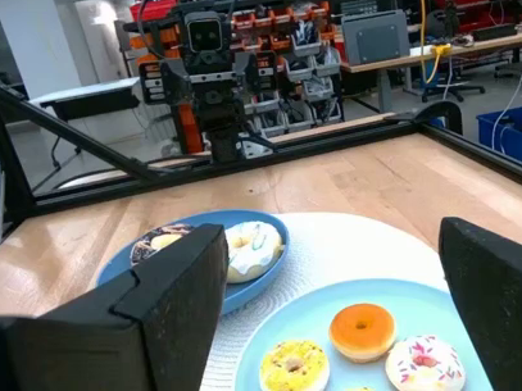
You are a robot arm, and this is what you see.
Input: The small yellow donut at (294, 367) is the destination. Which way should the small pink-sprinkled donut at (422, 363) be pushed: left or right?
Output: left
Input: In the wrist camera's frame, what's the left/right, up/down and forward/back translation from the small orange donut at (361, 330) to the small pink-sprinkled donut at (422, 363)? Answer in cm.
Output: right 3.5 cm, down 0.9 cm, back 3.4 cm
Input: Would a 2 cm gap between the fingers be too small for the small orange donut at (361, 330)? (yes/no)
Output: yes
